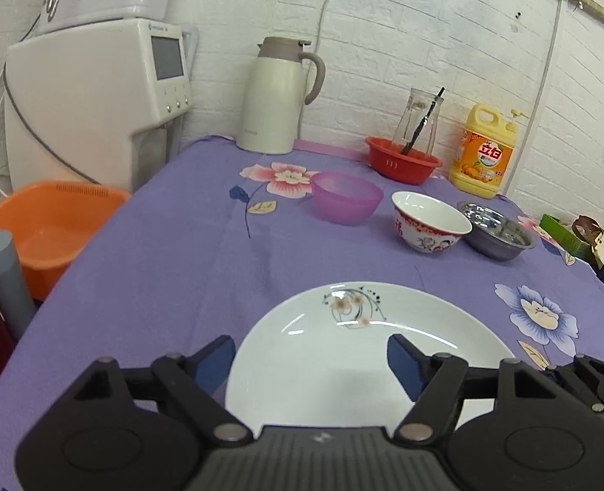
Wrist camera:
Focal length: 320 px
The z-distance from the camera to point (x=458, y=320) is 18.7 cm.
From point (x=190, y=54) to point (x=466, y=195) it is 75.2 cm.
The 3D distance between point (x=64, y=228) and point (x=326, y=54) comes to 71.9 cm.
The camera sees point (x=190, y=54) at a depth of 62.3 cm.
